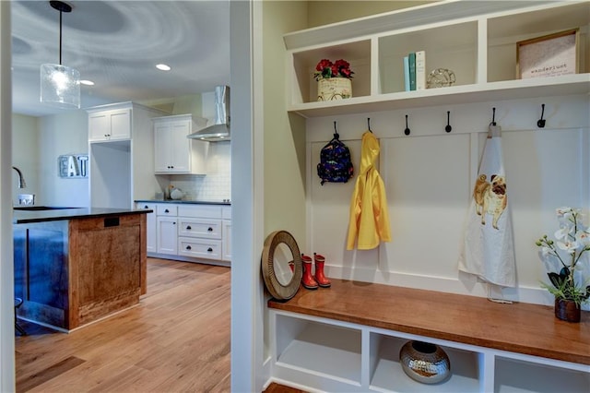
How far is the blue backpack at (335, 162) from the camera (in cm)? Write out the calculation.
Edge pixels: (335, 133), (335, 183)
Actual span ≈ 32.8 cm
Span in the image = 183 − 133 = 50 px
Focal length ≈ 300 px
Depth = focal length × actual span ÷ span in the image = 300 × 32.8 ÷ 50 = 196.8 cm
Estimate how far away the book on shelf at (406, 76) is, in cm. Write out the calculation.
Edge pixels: (405, 56), (407, 91)
Actual span ≈ 18.7 cm
Span in the image = √((407 − 405)² + (91 − 56)²) = 35 px
Depth = focal length × actual span ÷ span in the image = 300 × 18.7 ÷ 35 = 160.3 cm
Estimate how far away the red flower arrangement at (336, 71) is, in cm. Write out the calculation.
Edge pixels: (313, 74), (354, 72)
Actual span ≈ 24.0 cm
Span in the image = √((354 − 313)² + (74 − 72)²) = 41 px
Depth = focal length × actual span ÷ span in the image = 300 × 24.0 ÷ 41 = 175.6 cm
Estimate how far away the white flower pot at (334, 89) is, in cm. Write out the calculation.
Edge pixels: (317, 90), (352, 87)
Actual span ≈ 20.7 cm
Span in the image = √((352 − 317)² + (90 − 87)²) = 35 px
Depth = focal length × actual span ÷ span in the image = 300 × 20.7 ÷ 35 = 177.4 cm
